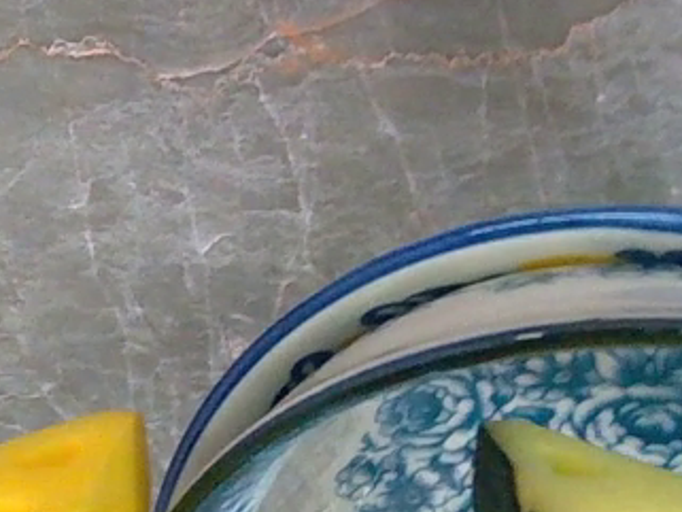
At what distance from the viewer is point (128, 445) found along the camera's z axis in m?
0.087

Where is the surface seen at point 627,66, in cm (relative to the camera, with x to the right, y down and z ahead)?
(4.8, -3.2, 14.0)

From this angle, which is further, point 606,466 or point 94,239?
point 94,239

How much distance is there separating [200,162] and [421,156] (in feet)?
0.135

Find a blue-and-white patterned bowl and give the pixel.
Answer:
(634, 351)

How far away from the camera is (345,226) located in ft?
0.508

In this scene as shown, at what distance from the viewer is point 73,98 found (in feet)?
0.511

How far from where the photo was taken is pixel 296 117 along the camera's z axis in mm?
151

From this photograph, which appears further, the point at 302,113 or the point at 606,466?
the point at 302,113

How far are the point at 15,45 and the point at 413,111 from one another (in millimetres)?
77

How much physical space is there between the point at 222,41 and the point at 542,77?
57 mm

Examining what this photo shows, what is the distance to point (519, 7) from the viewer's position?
0.458 feet

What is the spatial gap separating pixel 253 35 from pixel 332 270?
0.150 feet

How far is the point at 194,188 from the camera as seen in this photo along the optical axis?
0.516ft

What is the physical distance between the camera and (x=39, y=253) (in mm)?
166

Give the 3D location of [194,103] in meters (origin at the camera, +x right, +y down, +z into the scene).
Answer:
(-0.027, -0.028, 0.153)

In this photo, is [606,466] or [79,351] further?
[79,351]

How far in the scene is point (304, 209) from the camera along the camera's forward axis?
0.509ft
